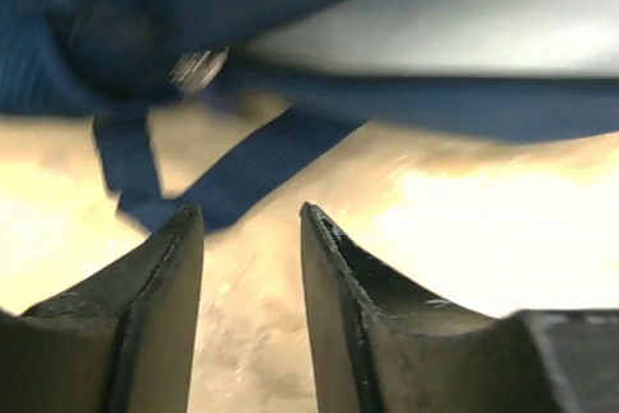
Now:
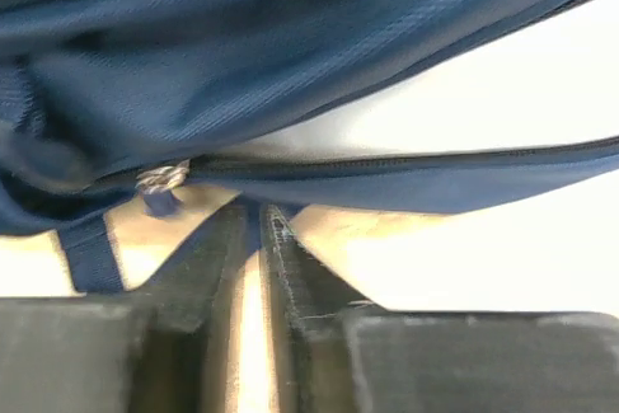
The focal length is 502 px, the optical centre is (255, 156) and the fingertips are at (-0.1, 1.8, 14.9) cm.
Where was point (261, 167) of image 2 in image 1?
[310, 76]
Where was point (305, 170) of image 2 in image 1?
[363, 82]
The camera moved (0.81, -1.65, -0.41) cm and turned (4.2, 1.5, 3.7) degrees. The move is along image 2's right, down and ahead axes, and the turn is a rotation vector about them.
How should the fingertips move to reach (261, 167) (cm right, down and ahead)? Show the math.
Match in image 1: (310, 76)
Lens distortion: small
Corrected for the turn = (310, 76) rotated by (-4.2, -1.5, -3.7) degrees = (292, 111)
Parallax in y = 111 − 167 = -56 px
Pixels from centre = 111 − 156 = -45 px
Depth = (focal length × move down − pixels from centre × move ahead) / parallax = (502 × (-1.65) − (-45) × (-0.41)) / (-56) = (-828.3 − 18.45) / (-56) = -846.75 / (-56) = 15.1 cm
Right of the camera = (x − centre x) × depth / focal length = (261 − 255) × 15.1 / 502 = 0.2 cm
Down from the camera = (y − centre y) × depth / focal length = (167 − 156) × 15.1 / 502 = 0.3 cm
Offset = (right, down, depth) − fingertips = (0.2, 0.3, 15.1) − (-0.1, 1.8, 14.9) = (0.3, -1.5, 0.2) cm
Would the fingertips close on that exact spot? maybe
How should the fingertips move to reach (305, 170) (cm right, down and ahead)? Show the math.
Match in image 1: (363, 82)
Lens distortion: small
Corrected for the turn = (363, 82) rotated by (-4.2, -1.5, -3.7) degrees = (345, 113)
Parallax in y = 113 − 170 = -57 px
Pixels from centre = 113 − 156 = -43 px
Depth = (focal length × move down − pixels from centre × move ahead) / parallax = (502 × (-1.65) − (-43) × (-0.41)) / (-57) = (-828.3 − 17.63) / (-57) = -845.93 / (-57) = 14.8 cm
Right of the camera = (x − centre x) × depth / focal length = (305 − 255) × 14.8 / 502 = 1.5 cm
Down from the camera = (y − centre y) × depth / focal length = (170 − 156) × 14.8 / 502 = 0.4 cm
Offset = (right, down, depth) − fingertips = (1.5, 0.4, 14.8) − (-0.1, 1.8, 14.9) = (1.6, -1.4, -0.1) cm
Would the fingertips close on that exact spot? maybe
